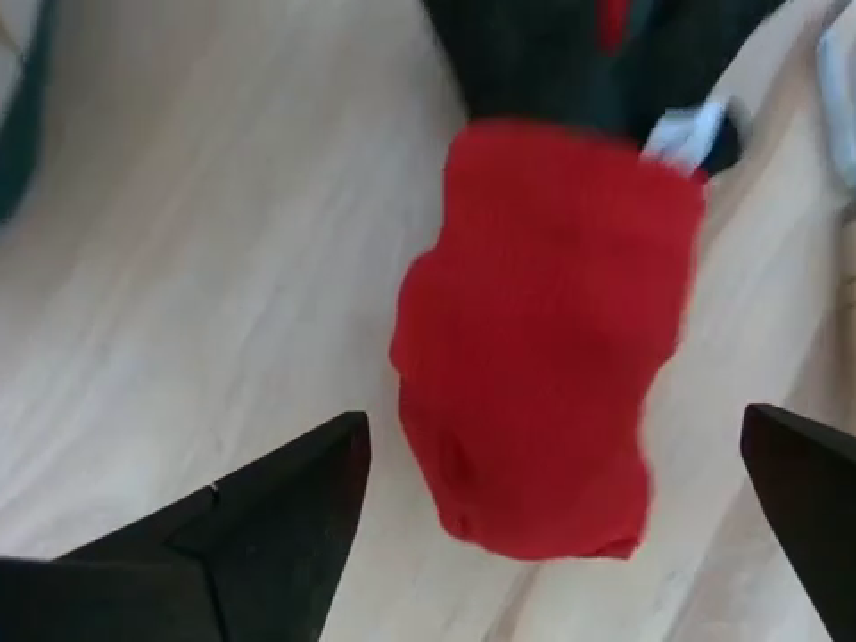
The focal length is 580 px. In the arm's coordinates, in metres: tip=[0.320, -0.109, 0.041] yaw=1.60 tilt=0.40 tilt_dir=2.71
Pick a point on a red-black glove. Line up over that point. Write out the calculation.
Red-black glove: at (537, 339)
Spot straight below the gripper: (548, 425)
Gap right in the image ≈ -0.003 m
Gap up in the image ≈ 0.016 m
Image right, in the arm's axes = (cos(yaw), sin(yaw)) = (cos(1.60), sin(1.60)) = (-0.029, 1.000)
Image up, in the arm's axes = (-sin(yaw), cos(yaw)) = (-1.000, -0.029)
Move = gap right × image right + gap up × image up = -0.003 × (-0.029, 1.000) + 0.016 × (-1.000, -0.029) = (-0.016, -0.003) m
Goal = tip + move = (0.320, -0.109) + (-0.016, -0.003) = (0.304, -0.112) m
Length of the move = √((-0.016)² + (-0.003)²) = 0.016 m
Lined up to begin with (within 0.02 m)? 0.016 < 0.02, so yes
